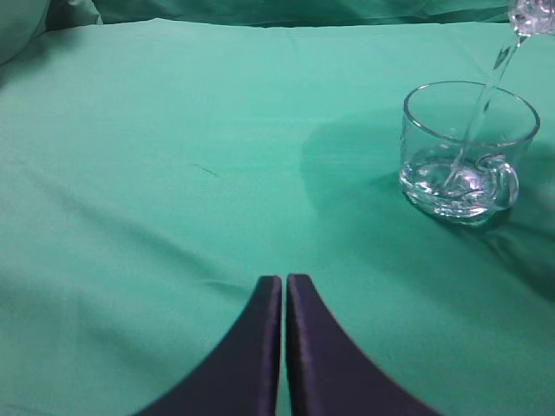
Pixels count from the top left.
The straight-line distance between the gripper tips and the bottle at pixel (531,16) is 22.6 centimetres.
